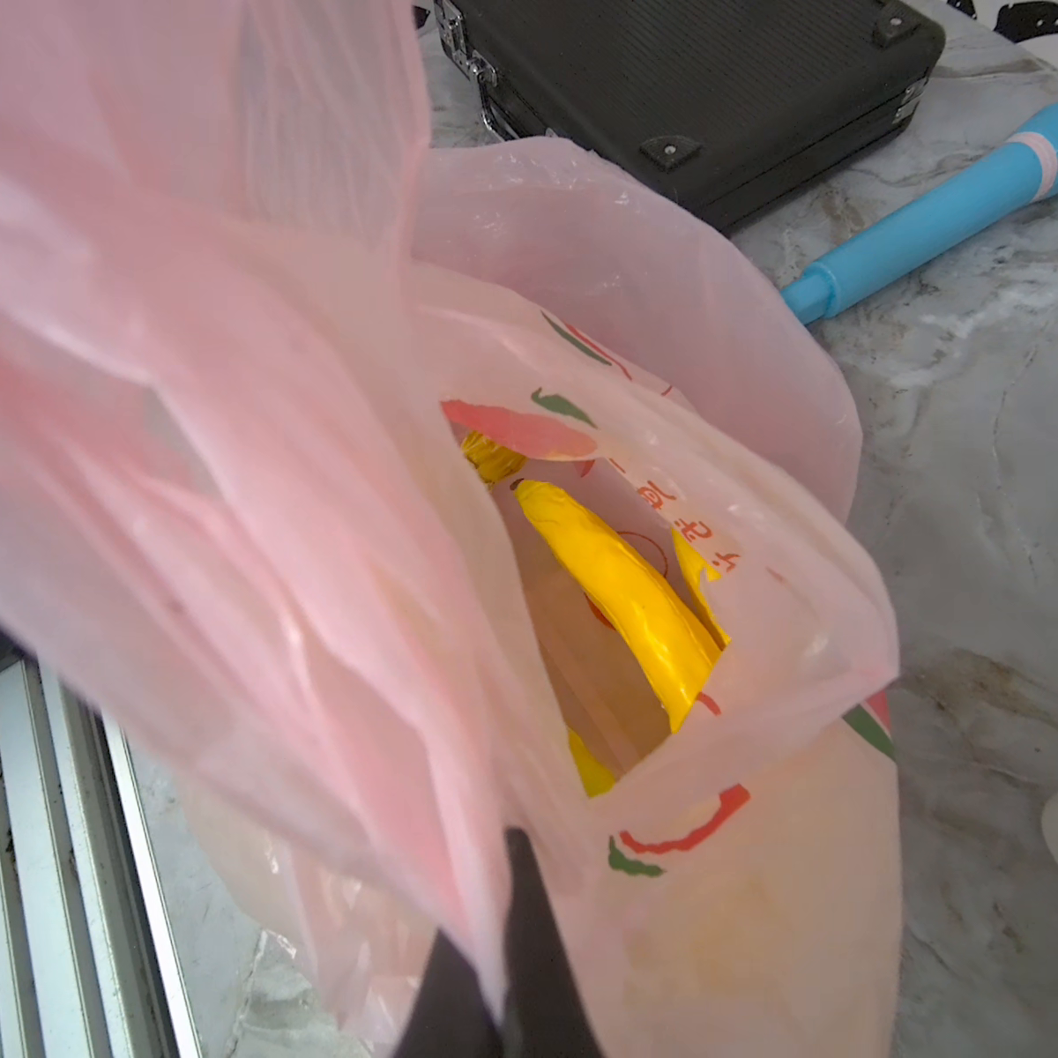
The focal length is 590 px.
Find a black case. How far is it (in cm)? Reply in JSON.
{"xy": [724, 97], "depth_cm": 34.4}
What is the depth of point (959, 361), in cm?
32.7
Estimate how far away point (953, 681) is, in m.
0.270
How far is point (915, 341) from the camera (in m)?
0.335
